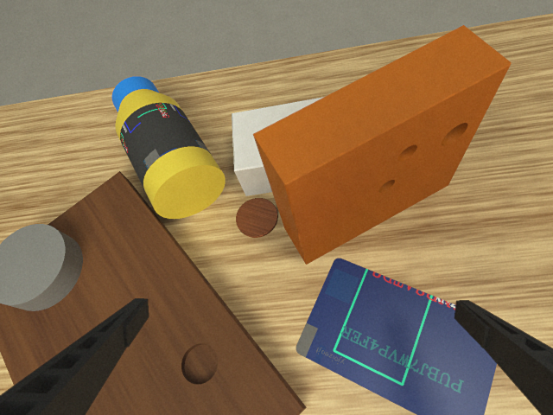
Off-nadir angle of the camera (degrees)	28
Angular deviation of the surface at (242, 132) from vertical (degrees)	90
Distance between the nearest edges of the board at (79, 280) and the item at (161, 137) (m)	0.004
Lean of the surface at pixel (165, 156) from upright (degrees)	88
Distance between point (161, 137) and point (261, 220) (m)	0.073
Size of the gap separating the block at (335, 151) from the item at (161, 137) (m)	0.042
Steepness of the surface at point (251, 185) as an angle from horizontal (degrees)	90
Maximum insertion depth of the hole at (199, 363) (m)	0.004
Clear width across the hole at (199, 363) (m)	0.018
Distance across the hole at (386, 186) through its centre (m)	0.009
